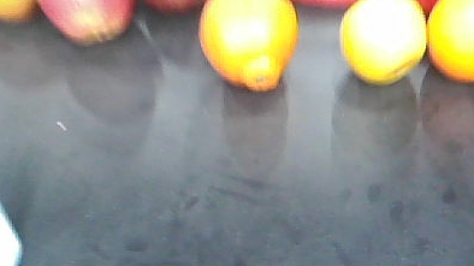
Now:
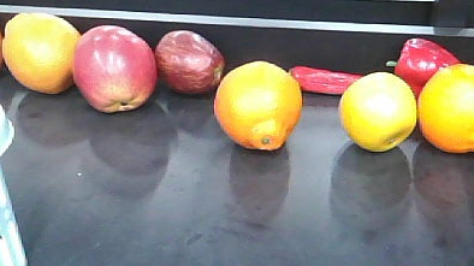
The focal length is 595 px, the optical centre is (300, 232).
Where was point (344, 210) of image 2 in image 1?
[347, 159]
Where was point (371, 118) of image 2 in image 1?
[375, 50]
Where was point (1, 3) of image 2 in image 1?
out of view
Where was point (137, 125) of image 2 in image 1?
[117, 56]
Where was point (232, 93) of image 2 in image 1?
[219, 27]
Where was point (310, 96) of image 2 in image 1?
[307, 8]
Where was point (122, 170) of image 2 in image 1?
[106, 118]
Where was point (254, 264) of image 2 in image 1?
[255, 231]
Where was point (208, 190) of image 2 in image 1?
[201, 140]
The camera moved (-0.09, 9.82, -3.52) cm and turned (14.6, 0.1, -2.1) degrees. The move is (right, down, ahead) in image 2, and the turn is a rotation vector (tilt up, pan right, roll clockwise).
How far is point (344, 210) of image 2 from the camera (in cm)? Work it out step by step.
Match in image 1: (347, 159)
Lens distortion: small
Without the rotation = (347, 159) rotated by (-14.6, -0.1, 2.1) degrees = (346, 313)
Parallax in y = 313 - 210 = 103 px
Pixels from centre = 313 - 232 = 81 px
Depth = (focal length × move down - pixels from centre × move ahead) / parallax = (595 × 9.82 - 81 × (-3.52)) / 103 = (5842.9 - (-285.12)) / 103 = 6128.02 / 103 = 59.5 cm
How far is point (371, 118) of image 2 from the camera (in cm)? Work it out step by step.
Match in image 1: (375, 50)
Lens distortion: small
Without the rotation = (375, 50) rotated by (-14.6, -0.1, 2.1) degrees = (374, 210)
Parallax in y = 210 - 118 = 92 px
Pixels from centre = 210 - 232 = -22 px
Depth = (focal length × move down - pixels from centre × move ahead) / parallax = (595 × 9.82 - (-22) × (-3.52)) / 92 = (5842.9 - 77.44) / 92 = 5765.46 / 92 = 62.7 cm
